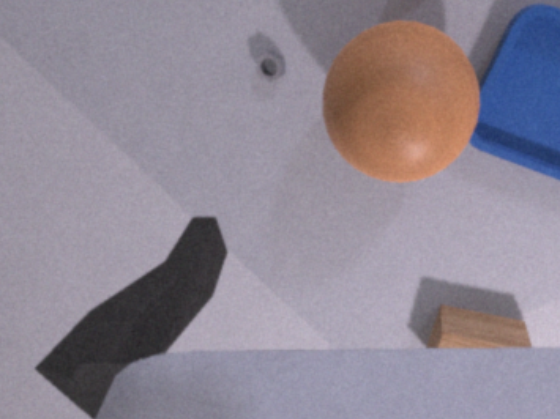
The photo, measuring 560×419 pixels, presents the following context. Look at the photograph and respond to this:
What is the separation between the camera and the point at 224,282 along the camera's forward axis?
0.992 ft

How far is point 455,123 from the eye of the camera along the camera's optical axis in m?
0.138

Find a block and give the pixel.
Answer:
(477, 330)

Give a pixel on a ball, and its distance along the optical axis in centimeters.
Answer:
[401, 101], 13.4 centimeters

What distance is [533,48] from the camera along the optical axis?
161mm

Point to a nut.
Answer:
(265, 71)

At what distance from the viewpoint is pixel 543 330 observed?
239mm

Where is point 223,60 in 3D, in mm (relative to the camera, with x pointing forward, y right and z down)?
(218, -26, -77)

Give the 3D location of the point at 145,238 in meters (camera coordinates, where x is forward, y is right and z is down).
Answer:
(0.302, -0.086, 0.020)

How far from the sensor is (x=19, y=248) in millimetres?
345

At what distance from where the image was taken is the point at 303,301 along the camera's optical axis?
0.289 m

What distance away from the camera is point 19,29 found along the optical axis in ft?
0.811

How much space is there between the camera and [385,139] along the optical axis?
142 millimetres
